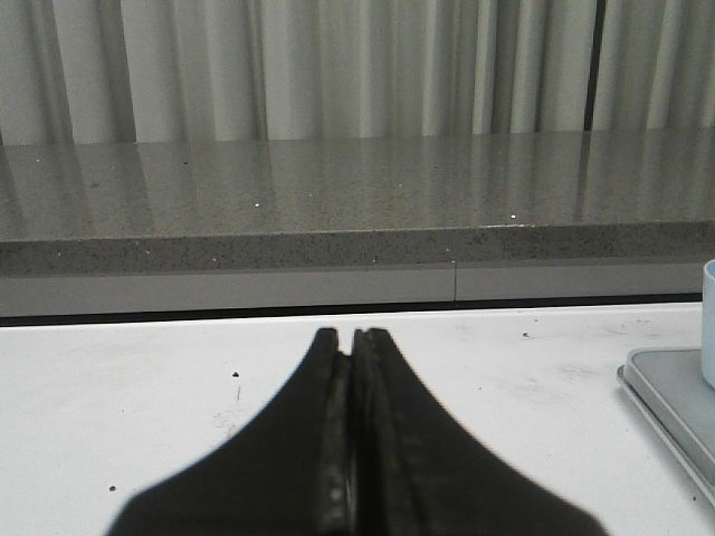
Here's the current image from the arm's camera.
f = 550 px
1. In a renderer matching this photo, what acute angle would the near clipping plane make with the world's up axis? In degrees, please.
22 deg
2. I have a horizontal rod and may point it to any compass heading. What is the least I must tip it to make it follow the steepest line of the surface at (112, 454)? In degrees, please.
0 deg
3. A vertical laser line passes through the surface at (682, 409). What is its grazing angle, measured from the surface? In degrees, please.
87 deg
